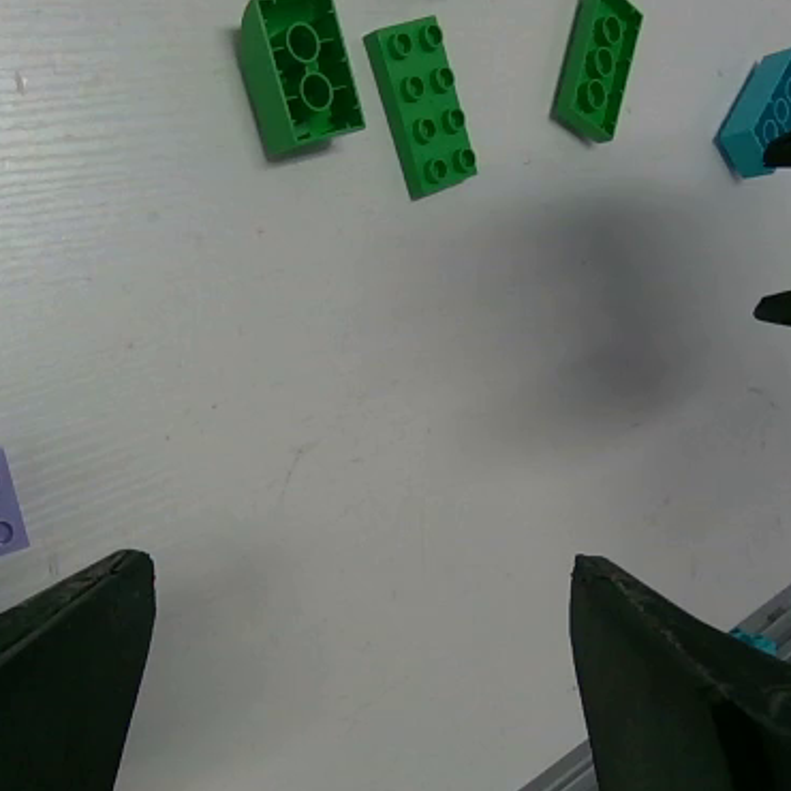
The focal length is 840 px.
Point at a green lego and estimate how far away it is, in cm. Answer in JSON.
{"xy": [415, 80], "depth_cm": 32.7}
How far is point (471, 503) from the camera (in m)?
0.385
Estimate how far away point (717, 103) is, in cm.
45.7
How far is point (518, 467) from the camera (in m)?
0.400
